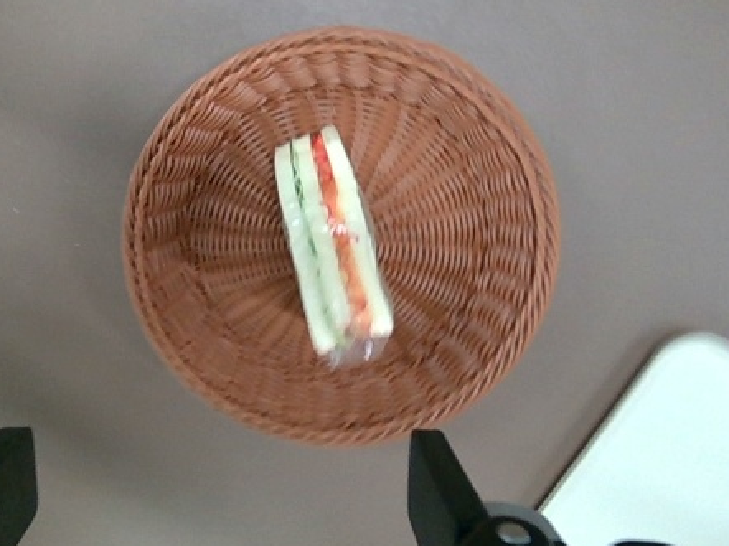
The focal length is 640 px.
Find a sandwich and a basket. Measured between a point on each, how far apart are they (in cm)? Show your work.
Sandwich: at (332, 241), depth ≈ 39.3 cm
Basket: at (185, 307), depth ≈ 47.6 cm
Gap in the image plane ≈ 11.3 cm
Depth gap = 47.6 − 39.3 = 8.3 cm
Total distance = √(gap in the image plane² + depth gap²) = √(11.3² + 8.3²) = 14.0 cm
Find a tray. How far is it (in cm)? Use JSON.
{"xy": [716, 480], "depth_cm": 51.9}
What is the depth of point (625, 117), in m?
0.454
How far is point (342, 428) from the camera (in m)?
0.470
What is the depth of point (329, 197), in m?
0.408
